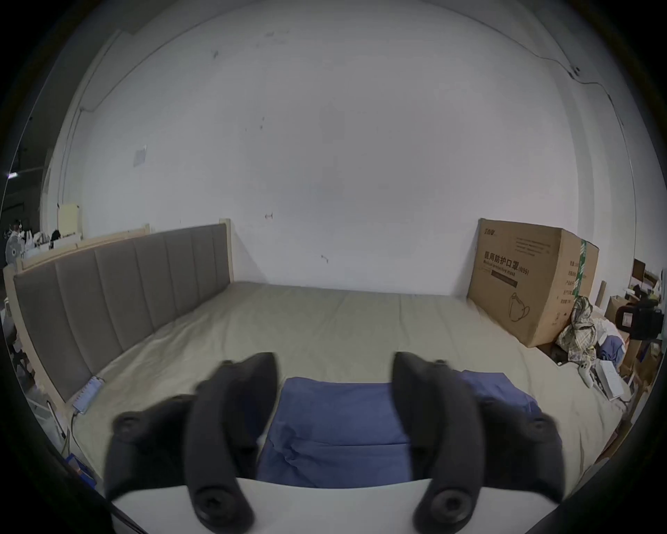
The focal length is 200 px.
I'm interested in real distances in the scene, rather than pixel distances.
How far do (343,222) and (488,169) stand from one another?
989 mm

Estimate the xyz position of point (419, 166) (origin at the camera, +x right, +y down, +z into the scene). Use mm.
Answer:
(469, -559, 926)

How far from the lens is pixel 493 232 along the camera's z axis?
83.8cm

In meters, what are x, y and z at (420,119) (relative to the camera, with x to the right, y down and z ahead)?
(0.496, -0.849, 0.844)

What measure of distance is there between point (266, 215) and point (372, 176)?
0.63 m

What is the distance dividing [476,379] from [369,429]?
0.34 metres

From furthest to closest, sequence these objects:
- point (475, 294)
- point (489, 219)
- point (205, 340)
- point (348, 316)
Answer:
point (475, 294) → point (489, 219) → point (348, 316) → point (205, 340)

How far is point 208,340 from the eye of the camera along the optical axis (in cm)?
54.3

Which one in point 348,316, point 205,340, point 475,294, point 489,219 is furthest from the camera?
point 475,294

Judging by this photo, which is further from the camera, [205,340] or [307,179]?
[307,179]

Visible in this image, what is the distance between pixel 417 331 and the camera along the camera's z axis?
692 mm

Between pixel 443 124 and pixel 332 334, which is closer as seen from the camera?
pixel 332 334

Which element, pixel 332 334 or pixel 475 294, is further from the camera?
pixel 475 294

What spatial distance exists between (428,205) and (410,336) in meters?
0.72

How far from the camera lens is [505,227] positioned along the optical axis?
0.74 m

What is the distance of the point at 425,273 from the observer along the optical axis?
1.08 m

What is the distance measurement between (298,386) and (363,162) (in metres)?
1.03

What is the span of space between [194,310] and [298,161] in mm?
920

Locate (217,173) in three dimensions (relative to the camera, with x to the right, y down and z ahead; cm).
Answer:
(-72.5, -58.7, 100.3)

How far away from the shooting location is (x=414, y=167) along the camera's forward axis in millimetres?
931

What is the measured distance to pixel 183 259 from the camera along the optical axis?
691 millimetres

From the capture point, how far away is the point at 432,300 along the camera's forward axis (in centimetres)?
98.5

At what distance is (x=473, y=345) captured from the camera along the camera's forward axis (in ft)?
1.89
